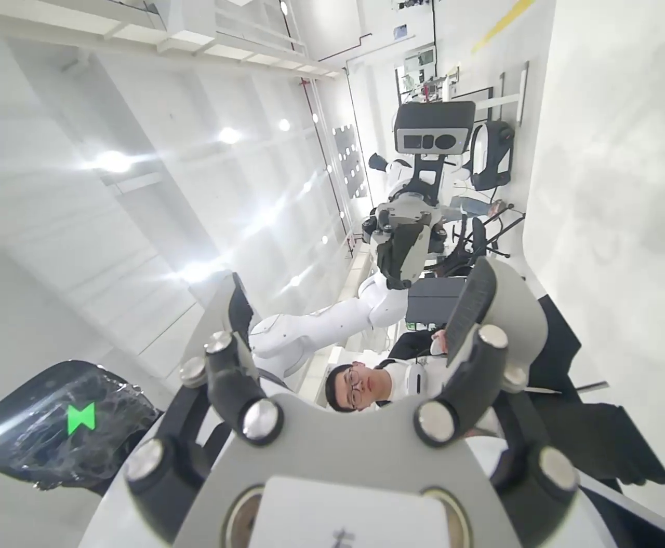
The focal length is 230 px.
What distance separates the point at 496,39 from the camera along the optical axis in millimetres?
2622

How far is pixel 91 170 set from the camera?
2934mm

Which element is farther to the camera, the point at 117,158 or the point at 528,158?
the point at 117,158

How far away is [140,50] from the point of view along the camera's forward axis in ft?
11.24

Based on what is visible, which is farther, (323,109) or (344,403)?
(323,109)

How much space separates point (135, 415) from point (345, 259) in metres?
6.76

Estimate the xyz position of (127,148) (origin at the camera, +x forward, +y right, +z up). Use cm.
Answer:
(324.0, -315.2, 151.7)

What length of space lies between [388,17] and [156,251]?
6640mm

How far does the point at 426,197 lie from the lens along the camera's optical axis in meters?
0.28

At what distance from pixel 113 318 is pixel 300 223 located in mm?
3673

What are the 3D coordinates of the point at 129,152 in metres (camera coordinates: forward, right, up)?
(3.255, -3.144, 1.458)

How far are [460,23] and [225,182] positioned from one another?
16.006 feet

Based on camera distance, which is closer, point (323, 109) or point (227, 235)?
point (227, 235)

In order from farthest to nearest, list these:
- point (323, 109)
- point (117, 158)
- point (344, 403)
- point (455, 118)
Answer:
point (323, 109) > point (117, 158) > point (344, 403) > point (455, 118)

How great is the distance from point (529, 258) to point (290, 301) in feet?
17.11

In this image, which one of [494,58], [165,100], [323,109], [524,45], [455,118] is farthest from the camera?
[323,109]

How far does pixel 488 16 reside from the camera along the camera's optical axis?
2.78 m

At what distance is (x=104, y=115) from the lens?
3.07 m

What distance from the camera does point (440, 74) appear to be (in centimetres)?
527.3

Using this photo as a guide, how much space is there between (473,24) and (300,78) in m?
4.45

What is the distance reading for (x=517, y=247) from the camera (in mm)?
2521

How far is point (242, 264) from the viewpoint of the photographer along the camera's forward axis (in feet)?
14.49

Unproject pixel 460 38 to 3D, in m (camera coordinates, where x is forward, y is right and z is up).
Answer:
(4.044, 1.876, 3.808)
